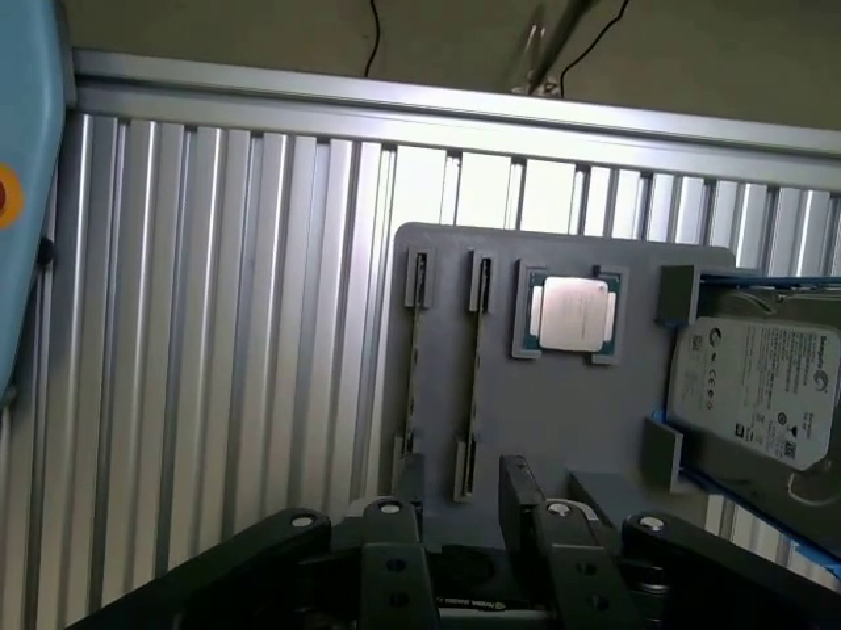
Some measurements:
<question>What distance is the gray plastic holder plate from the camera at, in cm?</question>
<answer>31.6</answer>
